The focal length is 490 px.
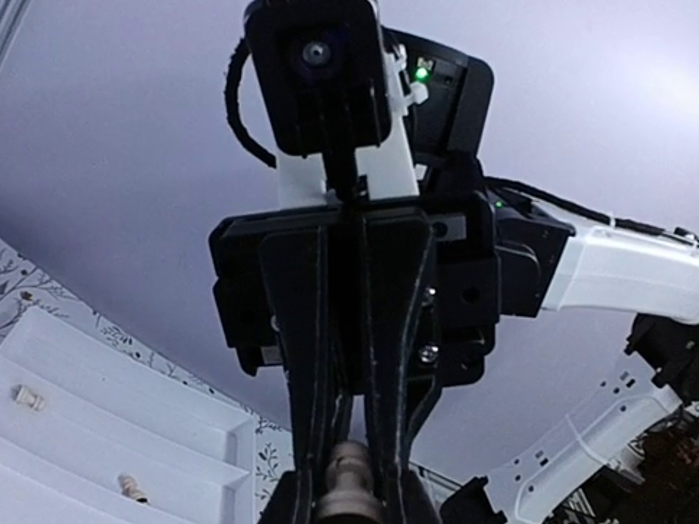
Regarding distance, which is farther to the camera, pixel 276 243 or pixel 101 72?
pixel 101 72

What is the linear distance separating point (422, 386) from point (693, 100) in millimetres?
601

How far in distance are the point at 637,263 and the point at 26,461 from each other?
1.514 ft

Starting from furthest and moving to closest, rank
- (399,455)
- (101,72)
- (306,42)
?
(101,72) > (306,42) > (399,455)

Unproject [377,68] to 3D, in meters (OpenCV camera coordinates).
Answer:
(0.008, -0.052, 0.125)

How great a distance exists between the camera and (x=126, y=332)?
542mm

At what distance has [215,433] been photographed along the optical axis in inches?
19.54

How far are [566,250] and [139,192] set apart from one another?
0.48 metres

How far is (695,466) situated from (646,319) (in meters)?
3.50

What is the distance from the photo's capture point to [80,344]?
1.438 feet

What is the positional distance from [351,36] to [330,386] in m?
0.09

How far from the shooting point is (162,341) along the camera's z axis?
1.983 ft

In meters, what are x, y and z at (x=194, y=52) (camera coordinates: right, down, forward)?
(-0.174, -0.233, 0.499)

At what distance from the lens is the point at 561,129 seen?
1.724 ft

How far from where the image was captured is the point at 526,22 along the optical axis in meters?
0.49

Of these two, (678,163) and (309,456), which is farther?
(678,163)

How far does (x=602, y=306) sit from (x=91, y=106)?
567 millimetres

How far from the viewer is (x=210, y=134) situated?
20.80 inches

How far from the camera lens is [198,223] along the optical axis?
559 millimetres

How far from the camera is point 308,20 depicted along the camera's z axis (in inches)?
4.53

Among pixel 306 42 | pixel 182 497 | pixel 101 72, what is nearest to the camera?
pixel 306 42

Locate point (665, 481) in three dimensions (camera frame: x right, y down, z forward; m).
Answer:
(2.341, 1.658, 2.913)
